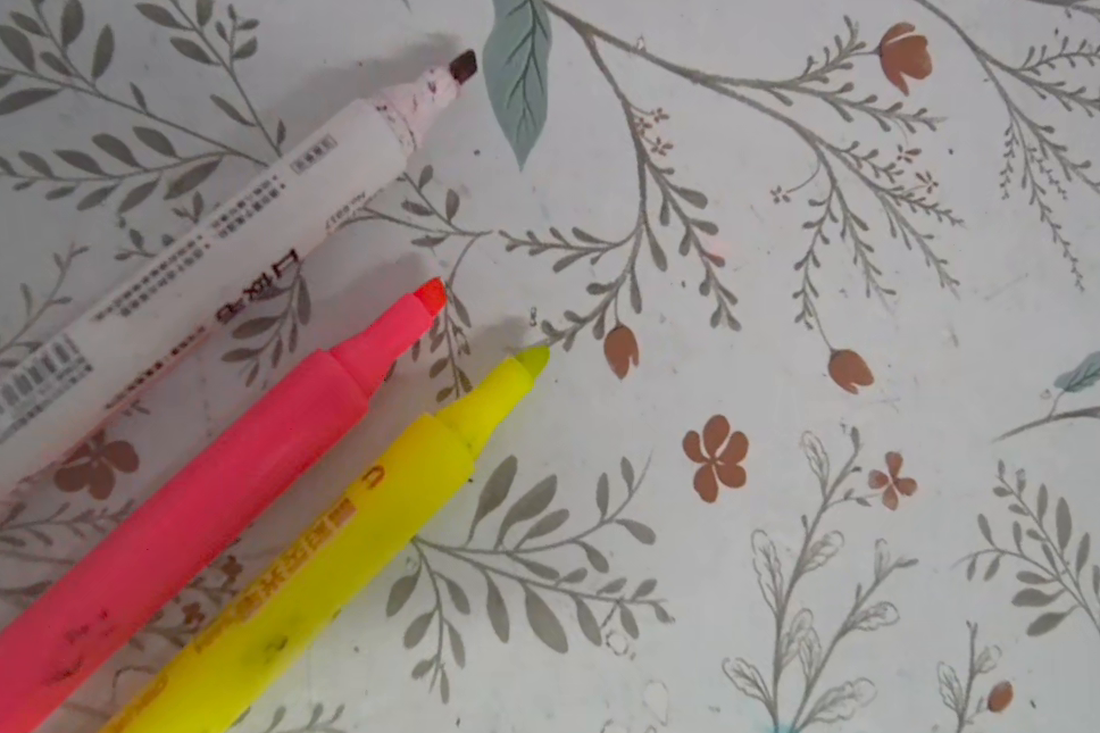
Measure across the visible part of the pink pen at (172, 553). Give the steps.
Physical span ≈ 1.5 cm
Edges: (134, 511), (194, 578)
Span in pixels = sqrt((194 - 134)^2 + (578 - 511)^2) = 90 px
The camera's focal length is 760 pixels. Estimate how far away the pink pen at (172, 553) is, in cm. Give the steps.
Depth = focal length * physical span / span in pixels = 760 * 1.5 / 90 = 12.7 cm
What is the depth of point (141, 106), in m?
0.15
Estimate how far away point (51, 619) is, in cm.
12.8
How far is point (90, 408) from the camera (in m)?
0.13
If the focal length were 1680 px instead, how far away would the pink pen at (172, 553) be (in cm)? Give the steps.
Depth = focal length * physical span / span in pixels = 1680 * 1.5 / 90 = 28.0 cm
